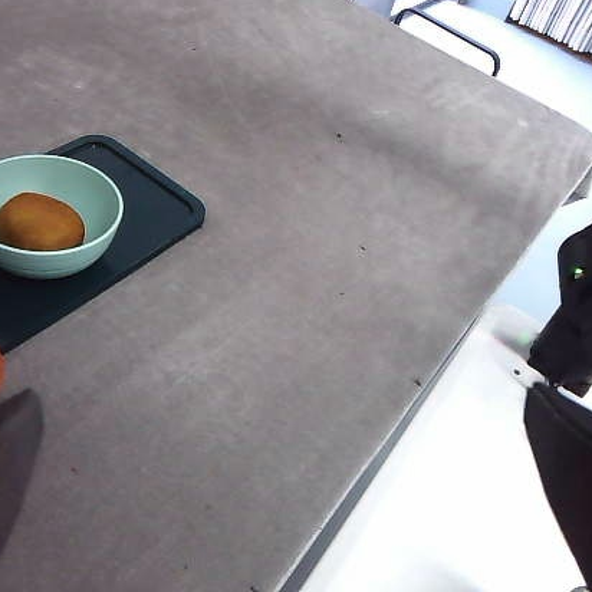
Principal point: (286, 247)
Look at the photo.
Could you work out the 3D offset from the gripper's fingertips to the golden-brown fruit? Three numbers please, in cm, along the camera axes: x right, y down, z forward.
Answer: (-19.6, -5.0, 39.5)
